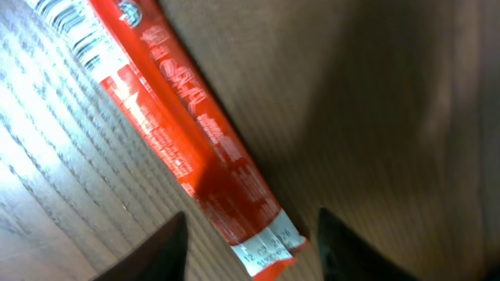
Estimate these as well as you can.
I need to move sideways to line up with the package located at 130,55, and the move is 1.5 in to the left.
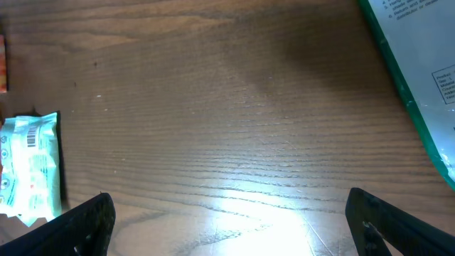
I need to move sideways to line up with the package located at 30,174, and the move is 9.0 in to the left.
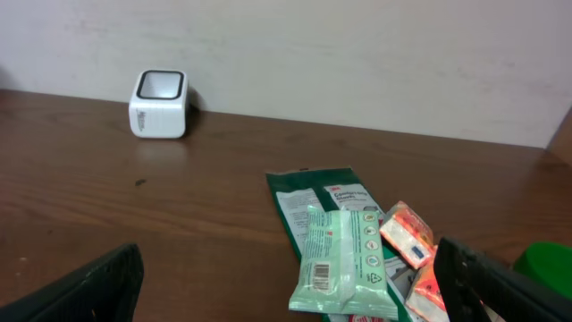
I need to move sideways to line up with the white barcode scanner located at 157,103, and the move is 8.2 in to the left.
